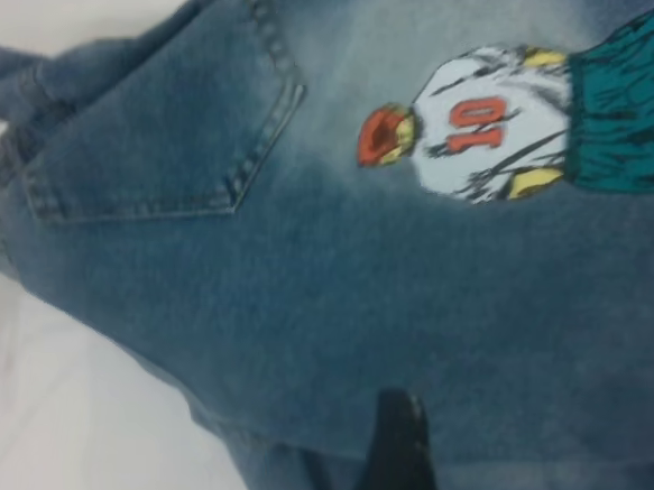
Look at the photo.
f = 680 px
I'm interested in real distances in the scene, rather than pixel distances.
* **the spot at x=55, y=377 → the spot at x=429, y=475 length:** 0.36 m.
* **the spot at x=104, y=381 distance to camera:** 0.38 m.
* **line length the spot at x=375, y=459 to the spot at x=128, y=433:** 0.29 m.
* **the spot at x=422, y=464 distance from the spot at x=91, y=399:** 0.33 m.
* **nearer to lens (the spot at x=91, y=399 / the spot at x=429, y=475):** The spot at x=429, y=475.
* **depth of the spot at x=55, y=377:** 0.41 m.
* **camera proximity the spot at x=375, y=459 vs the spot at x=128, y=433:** The spot at x=375, y=459.
